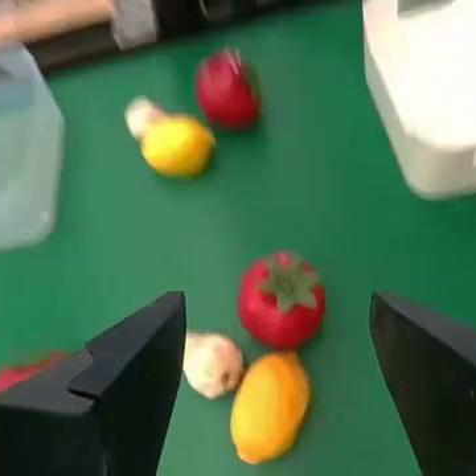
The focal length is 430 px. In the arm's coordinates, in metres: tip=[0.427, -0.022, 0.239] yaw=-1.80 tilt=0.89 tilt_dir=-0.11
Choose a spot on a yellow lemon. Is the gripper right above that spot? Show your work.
Yellow lemon: pixel (274, 392)
Going straight down, the gripper lands at: (306, 433)
Gap right in the picture ≈ -0.018 m
Gap up in the picture ≈ 0.020 m
Picture right, in the arm's axes = (cos(yaw), sin(yaw)) = (cos(-1.80), sin(-1.80)) = (-0.227, -0.974)
Picture up, in the arm's axes = (-sin(yaw), cos(yaw)) = (0.974, -0.227)
Move = gap right · picture right + gap up · picture up = -0.018 · (-0.227, -0.974) + 0.020 · (0.974, -0.227) = (0.024, 0.013) m
Target = tip + move = (0.427, -0.022) + (0.024, 0.013) = (0.451, -0.009) m
Length of the move = √(0.024² + 0.013²) = 0.027 m
Lined up (within 0.02 m)? 0.027 ≥ 0.02, so no
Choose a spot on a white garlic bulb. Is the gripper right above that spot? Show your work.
White garlic bulb: pixel (212, 365)
Going straight down, the gripper lands at: (306, 433)
Gap right in the picture ≈ -0.062 m
Gap up in the picture ≈ 0.042 m
Picture right, in the arm's axes = (cos(yaw), sin(yaw)) = (cos(-1.80), sin(-1.80)) = (-0.227, -0.974)
Picture up, in the arm's axes = (-sin(yaw), cos(yaw)) = (0.974, -0.227)
Move = gap right · picture right + gap up · picture up = -0.062 · (-0.227, -0.974) + 0.042 · (0.974, -0.227) = (0.055, 0.051) m
Target = tip + move = (0.427, -0.022) + (0.055, 0.051) = (0.482, 0.029) m
Length of the move = √(0.055² + 0.051²) = 0.075 m
Lined up (within 0.02 m)? 0.075 ≥ 0.02, so no
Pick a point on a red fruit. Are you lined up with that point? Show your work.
Red fruit: pixel (283, 292)
Going straight down, the gripper lands at: (306, 433)
Gap right in the picture ≈ -0.008 m
Gap up in the picture ≈ 0.083 m
Picture right, in the arm's axes = (cos(yaw), sin(yaw)) = (cos(-1.80), sin(-1.80)) = (-0.227, -0.974)
Picture up, in the arm's axes = (-sin(yaw), cos(yaw)) = (0.974, -0.227)
Move = gap right · picture right + gap up · picture up = -0.008 · (-0.227, -0.974) + 0.083 · (0.974, -0.227) = (0.083, -0.011) m
Target = tip + move = (0.427, -0.022) + (0.083, -0.011) = (0.510, -0.033) m
Length of the move = √(0.083² + (-0.011)²) = 0.084 m
Lined up (within 0.02 m)? 0.084 ≥ 0.02, so no
